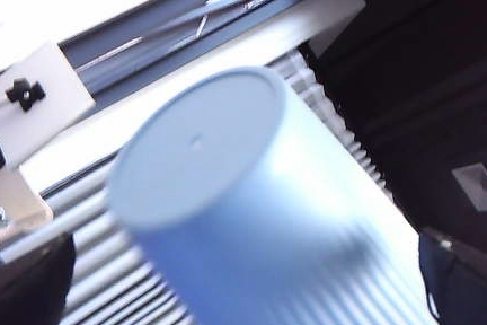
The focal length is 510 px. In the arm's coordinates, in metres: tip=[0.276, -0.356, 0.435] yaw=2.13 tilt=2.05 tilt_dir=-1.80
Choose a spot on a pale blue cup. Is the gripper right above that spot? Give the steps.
Pale blue cup: at (262, 245)
Going straight down, the gripper lands at: (247, 247)
Gap right in the picture ≈ 0.002 m
Gap up in the picture ≈ 0.000 m
Picture right, in the arm's axes = (cos(yaw), sin(yaw)) = (cos(2.13), sin(2.13)) = (-0.531, 0.848)
Picture up, in the arm's axes = (-sin(yaw), cos(yaw)) = (-0.848, -0.531)
Move = gap right * picture right + gap up * picture up = 0.002 * (-0.531, 0.848) + 0.000 * (-0.848, -0.531) = (-0.001, 0.002) m
New position = tip + move = (0.276, -0.356) + (-0.001, 0.002) = (0.275, -0.354) m
Length of the move = sqrt((-0.001)^2 + 0.002^2) = 0.002 m
Lined up (within 0.02 m)? 0.002 < 0.02, so yes
